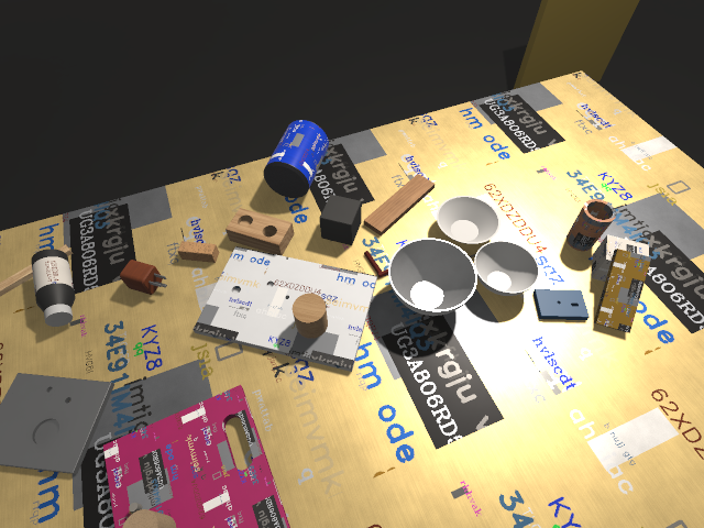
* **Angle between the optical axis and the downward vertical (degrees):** 35
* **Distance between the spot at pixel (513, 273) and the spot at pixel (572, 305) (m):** 0.085
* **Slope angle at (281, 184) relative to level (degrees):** 90
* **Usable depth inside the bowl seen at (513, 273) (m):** 0.038
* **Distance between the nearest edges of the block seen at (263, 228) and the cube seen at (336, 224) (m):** 0.043
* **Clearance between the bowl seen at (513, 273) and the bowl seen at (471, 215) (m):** 0.011
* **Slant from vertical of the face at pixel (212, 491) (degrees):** 90
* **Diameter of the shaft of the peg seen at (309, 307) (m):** 0.041
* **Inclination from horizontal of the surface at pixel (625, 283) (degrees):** 32
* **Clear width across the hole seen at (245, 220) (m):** 0.022
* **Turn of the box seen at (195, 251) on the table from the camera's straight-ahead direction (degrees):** 82
